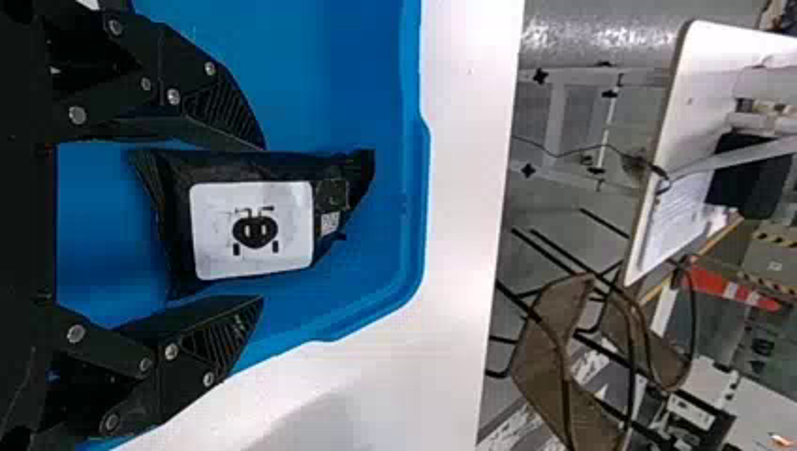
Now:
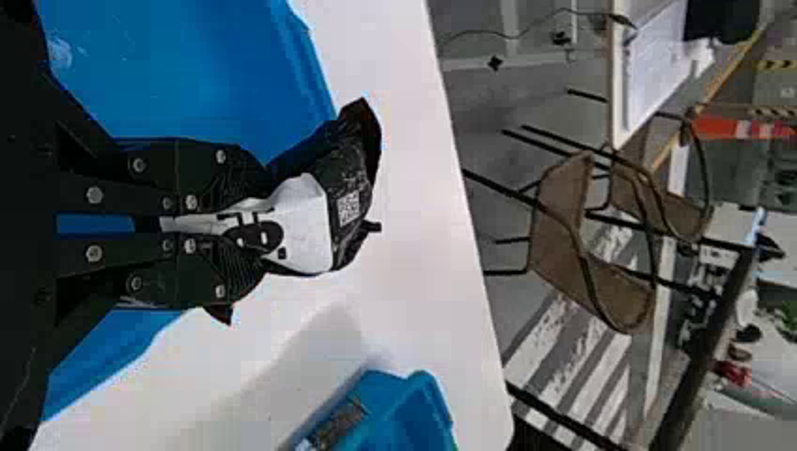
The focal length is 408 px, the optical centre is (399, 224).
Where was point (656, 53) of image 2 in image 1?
[681, 208]
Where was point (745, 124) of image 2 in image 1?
[734, 287]
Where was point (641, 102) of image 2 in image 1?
[658, 247]
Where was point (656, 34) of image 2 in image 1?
[685, 192]
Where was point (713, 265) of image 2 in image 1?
[677, 415]
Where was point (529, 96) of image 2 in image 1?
[544, 205]
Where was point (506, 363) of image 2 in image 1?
out of view
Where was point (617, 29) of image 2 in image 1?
[653, 178]
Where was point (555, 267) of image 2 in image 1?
[533, 379]
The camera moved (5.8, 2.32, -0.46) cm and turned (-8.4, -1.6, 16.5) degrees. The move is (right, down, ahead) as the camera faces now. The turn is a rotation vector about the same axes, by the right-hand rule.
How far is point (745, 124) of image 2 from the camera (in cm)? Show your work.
Match in image 1: (734, 287)
Lens distortion: small
With the camera's turn undone = (734, 287) rotated by (8.4, 1.6, -16.5) degrees = (751, 126)
Parallax in x = 751 - 745 = 6 px, too small to triangulate
Estimated depth ≈ 378.4 cm
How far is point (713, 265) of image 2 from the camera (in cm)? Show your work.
Match in image 1: (677, 415)
Lens distortion: small
With the camera's turn undone = (677, 415) rotated by (8.4, 1.6, -16.5) degrees = (716, 266)
Parallax in x = 716 - 713 = 3 px, too small to triangulate
Estimated depth ≈ 557.7 cm
